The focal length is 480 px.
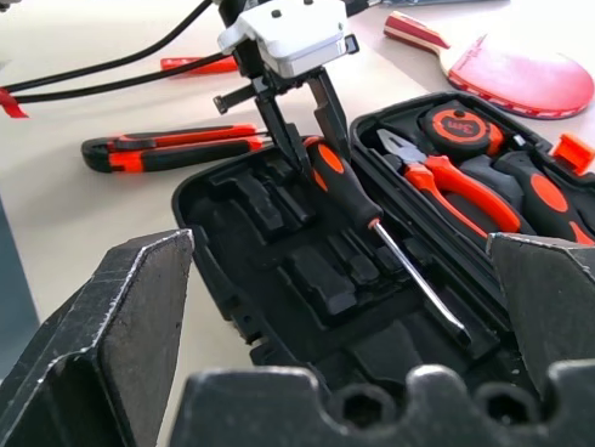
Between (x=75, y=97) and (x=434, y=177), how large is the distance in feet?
1.047

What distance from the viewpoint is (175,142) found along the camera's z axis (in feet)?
1.267

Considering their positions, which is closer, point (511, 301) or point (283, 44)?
point (511, 301)

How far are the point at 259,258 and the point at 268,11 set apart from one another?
14.3 cm

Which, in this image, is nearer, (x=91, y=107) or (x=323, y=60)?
(x=323, y=60)

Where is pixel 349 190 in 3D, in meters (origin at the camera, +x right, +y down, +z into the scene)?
(0.034, -0.022, 0.321)

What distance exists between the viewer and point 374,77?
0.484m

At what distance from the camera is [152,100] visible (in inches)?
17.26

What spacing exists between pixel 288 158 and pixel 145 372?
27.7 cm

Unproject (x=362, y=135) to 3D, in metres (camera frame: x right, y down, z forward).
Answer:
(0.052, -0.070, 0.383)

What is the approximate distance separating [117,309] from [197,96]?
16.04 inches

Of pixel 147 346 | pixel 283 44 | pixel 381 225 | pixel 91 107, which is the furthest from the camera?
pixel 91 107

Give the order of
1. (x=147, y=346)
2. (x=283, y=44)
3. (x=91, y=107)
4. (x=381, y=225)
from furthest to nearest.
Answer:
(x=91, y=107), (x=381, y=225), (x=283, y=44), (x=147, y=346)

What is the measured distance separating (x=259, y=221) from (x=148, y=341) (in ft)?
0.826

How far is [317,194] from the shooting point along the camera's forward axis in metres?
0.338

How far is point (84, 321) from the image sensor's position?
6.2cm

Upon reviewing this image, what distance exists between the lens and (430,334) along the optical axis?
0.269 metres

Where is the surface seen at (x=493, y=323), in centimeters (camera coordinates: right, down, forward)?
(11.0, 5.6, 26.7)

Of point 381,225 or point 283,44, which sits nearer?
point 283,44

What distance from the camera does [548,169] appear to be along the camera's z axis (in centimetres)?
35.5

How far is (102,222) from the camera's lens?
341 millimetres

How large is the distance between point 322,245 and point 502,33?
15.88 inches

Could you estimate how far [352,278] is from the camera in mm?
290
